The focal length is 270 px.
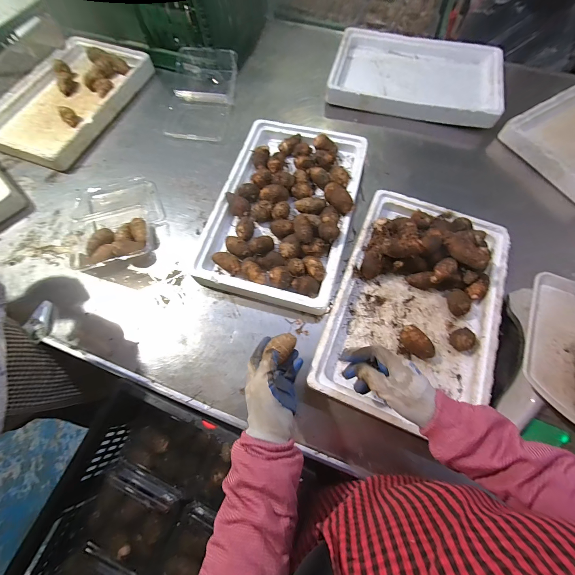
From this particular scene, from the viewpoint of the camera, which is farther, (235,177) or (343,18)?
(343,18)

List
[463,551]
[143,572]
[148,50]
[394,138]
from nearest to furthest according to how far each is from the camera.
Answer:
[463,551] → [143,572] → [394,138] → [148,50]

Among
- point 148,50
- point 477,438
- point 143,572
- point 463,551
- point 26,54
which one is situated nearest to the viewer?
point 463,551

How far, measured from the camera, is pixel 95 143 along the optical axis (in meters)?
0.797

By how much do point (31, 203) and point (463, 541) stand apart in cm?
103.1

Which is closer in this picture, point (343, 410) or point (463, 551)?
point (463, 551)

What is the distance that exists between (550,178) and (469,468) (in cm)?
79.0

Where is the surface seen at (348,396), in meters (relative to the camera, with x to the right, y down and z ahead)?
(0.104, 0.186, 0.465)

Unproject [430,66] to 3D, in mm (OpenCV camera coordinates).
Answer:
(460, -712, 878)

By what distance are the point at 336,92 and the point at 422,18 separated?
2.035 ft

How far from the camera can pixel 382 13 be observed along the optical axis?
3.420ft

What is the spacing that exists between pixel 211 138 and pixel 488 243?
0.756 metres

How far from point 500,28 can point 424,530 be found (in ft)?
5.590

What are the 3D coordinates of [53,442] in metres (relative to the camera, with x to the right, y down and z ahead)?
(-1.101, 0.728, 1.280)

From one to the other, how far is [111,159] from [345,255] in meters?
0.707

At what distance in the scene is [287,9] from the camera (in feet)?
3.436

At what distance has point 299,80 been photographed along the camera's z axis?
2.963 feet

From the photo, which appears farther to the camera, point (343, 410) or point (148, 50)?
point (148, 50)

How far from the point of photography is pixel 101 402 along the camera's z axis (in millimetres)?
510

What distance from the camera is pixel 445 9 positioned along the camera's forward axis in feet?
3.552

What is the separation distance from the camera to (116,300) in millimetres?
603

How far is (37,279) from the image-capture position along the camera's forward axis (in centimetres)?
62.3

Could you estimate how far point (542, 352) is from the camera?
42.7 cm
